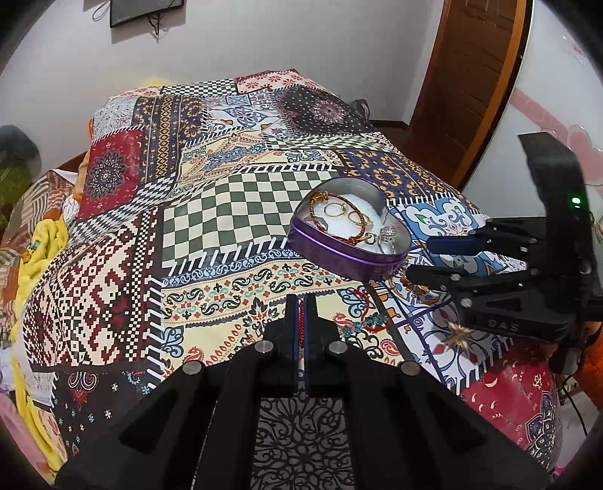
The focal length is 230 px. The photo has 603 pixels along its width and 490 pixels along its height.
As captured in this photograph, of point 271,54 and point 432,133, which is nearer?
point 271,54

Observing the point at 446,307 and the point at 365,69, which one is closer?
the point at 446,307

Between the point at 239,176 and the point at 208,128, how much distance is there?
0.278 metres

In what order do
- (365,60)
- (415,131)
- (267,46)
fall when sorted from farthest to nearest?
(415,131) > (365,60) > (267,46)

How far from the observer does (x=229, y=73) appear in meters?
1.035

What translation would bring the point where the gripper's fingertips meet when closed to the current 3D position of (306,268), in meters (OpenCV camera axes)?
(0.004, -0.014, 0.051)

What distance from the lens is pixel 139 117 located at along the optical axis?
379 mm

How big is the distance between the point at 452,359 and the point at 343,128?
0.580 meters

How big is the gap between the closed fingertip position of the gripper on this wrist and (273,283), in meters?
0.043

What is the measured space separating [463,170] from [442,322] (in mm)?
1195

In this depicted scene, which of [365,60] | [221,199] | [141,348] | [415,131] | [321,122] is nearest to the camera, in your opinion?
[141,348]

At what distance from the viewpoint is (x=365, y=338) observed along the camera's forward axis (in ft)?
0.476

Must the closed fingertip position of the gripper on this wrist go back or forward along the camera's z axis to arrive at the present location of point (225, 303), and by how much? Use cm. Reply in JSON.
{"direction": "forward", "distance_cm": 3.0}

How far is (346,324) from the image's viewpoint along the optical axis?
15.1 centimetres

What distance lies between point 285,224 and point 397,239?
10.2 centimetres

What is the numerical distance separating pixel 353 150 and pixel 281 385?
1.075 feet

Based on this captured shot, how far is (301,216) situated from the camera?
6.96 inches

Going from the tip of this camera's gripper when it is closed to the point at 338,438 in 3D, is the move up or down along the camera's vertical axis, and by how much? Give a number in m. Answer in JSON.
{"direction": "down", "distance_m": 0.082}

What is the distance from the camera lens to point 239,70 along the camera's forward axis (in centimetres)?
104.7

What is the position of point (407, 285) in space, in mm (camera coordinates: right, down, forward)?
(91, 37, 184)

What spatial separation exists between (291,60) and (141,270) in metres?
1.509

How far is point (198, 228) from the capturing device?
0.195 m

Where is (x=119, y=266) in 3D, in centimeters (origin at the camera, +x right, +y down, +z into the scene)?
(-16.4, 2.1, 15.9)

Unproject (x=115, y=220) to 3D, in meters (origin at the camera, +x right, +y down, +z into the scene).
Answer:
(-0.297, -0.036, 0.277)

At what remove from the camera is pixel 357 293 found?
0.172 m

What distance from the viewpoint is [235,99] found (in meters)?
0.562

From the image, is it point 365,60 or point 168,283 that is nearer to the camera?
point 168,283
